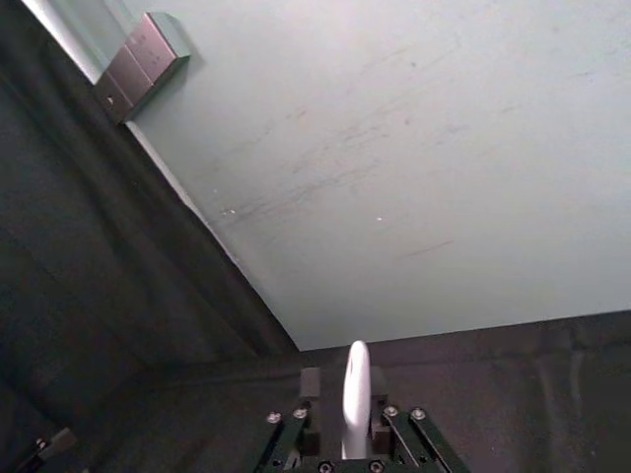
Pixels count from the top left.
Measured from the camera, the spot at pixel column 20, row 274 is 76.7 centimetres away.
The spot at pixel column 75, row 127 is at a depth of 82.9 centimetres.
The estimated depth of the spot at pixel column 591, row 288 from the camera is 63.2 centimetres.
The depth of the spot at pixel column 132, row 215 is 88.0 centimetres.
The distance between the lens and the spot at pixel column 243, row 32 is 65.7 centimetres.
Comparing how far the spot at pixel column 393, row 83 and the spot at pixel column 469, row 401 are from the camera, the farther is the spot at pixel column 393, row 83.
